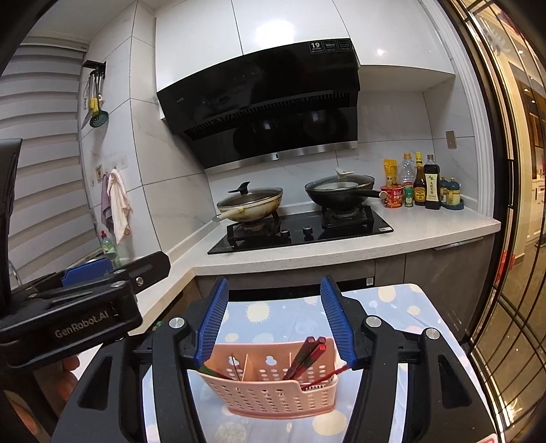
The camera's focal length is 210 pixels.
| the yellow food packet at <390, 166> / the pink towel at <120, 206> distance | 136.5 centimetres |
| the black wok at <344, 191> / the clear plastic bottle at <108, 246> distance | 110.9 centimetres |
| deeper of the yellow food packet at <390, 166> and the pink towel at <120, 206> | the yellow food packet |
